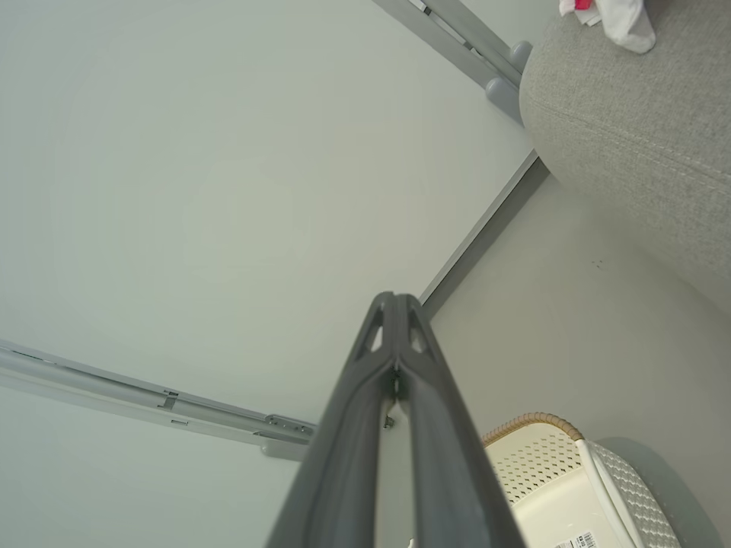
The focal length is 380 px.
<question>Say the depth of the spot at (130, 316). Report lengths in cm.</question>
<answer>82.8 cm</answer>
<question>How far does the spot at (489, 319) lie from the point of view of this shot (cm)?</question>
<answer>75.3 cm</answer>
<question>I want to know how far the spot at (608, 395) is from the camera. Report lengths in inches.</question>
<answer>19.3 in</answer>
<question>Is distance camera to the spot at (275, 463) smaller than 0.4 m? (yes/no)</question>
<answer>no</answer>
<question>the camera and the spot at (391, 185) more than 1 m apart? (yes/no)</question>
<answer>no</answer>
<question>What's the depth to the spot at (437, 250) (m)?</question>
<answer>0.821 m</answer>
